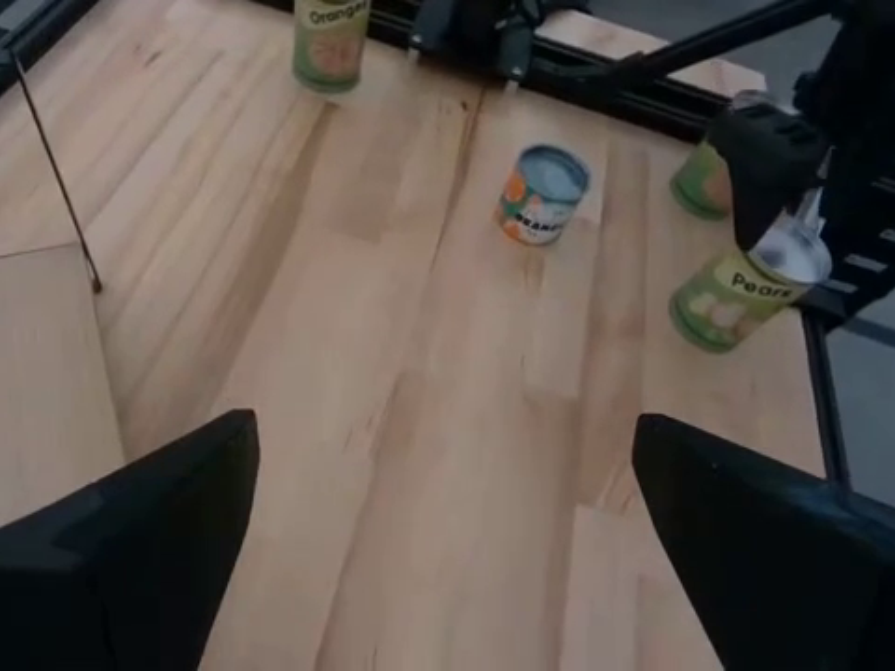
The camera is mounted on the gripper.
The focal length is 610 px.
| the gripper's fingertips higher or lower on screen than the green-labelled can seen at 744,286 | Lower |
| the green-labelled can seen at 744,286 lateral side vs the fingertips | Right |
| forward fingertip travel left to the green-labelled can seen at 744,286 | 336 millimeters |
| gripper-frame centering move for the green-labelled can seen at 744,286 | Right: 242 millimeters, then down: 58 millimeters |
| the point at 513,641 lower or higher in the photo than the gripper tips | Lower |
